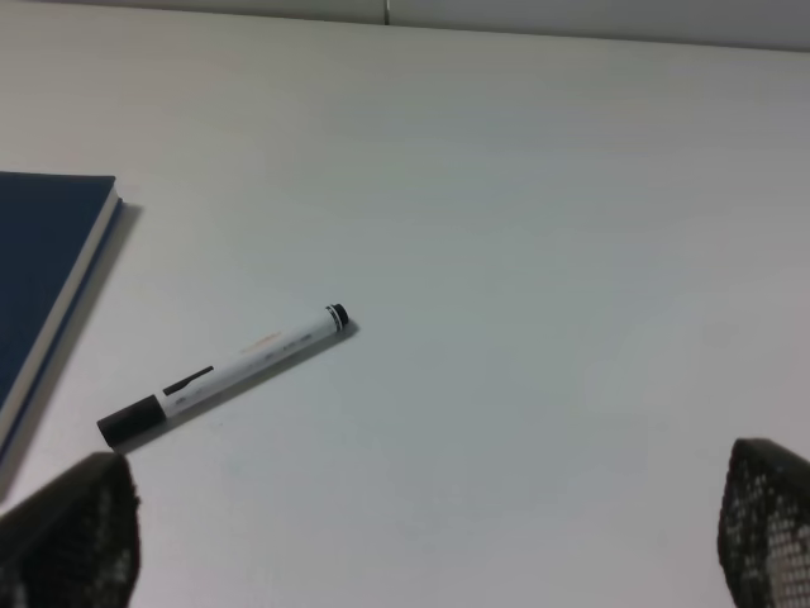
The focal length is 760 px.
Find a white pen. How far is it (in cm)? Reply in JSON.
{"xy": [153, 411], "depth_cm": 39.9}
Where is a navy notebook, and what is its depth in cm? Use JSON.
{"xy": [55, 215], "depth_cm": 47.5}
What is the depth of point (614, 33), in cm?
65.0
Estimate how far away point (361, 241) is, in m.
0.492
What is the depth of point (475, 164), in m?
0.543
